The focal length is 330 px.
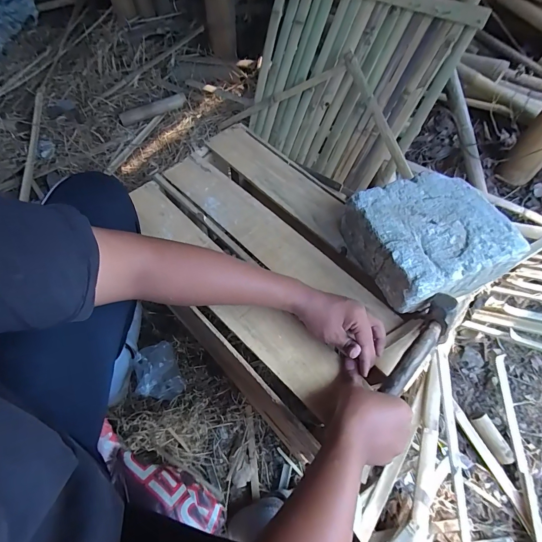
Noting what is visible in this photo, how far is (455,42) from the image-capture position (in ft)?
2.44

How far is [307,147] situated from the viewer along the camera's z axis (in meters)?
1.03

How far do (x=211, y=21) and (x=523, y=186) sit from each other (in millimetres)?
1182

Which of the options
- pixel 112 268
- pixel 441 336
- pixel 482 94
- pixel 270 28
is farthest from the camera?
pixel 482 94

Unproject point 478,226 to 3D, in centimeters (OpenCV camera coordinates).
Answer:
(30.4, -6.5, 51.5)

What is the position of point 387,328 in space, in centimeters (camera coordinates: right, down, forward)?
(18.1, 9.3, 53.8)

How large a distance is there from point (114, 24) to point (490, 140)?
1368 mm

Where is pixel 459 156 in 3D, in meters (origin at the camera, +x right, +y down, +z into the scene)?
(0.591, -0.363, 1.102)

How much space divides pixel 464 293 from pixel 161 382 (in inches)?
24.08

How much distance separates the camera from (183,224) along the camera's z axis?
2.011 ft

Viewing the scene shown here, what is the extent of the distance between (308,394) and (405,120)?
0.74 meters

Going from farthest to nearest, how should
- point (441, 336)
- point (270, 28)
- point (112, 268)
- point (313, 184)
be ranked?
point (270, 28), point (313, 184), point (441, 336), point (112, 268)

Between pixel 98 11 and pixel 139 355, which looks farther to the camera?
pixel 98 11

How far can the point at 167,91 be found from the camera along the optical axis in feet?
3.78

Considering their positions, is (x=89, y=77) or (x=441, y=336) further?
(x=89, y=77)

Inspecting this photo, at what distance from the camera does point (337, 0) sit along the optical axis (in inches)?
32.34

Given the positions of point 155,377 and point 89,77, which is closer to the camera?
point 155,377

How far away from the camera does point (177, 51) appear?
114.1cm

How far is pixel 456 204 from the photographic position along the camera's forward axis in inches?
21.16

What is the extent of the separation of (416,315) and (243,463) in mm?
503

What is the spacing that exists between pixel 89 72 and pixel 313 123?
87.2cm

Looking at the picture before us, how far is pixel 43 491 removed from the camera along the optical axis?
0.24 m

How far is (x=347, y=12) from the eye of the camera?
81.3 cm
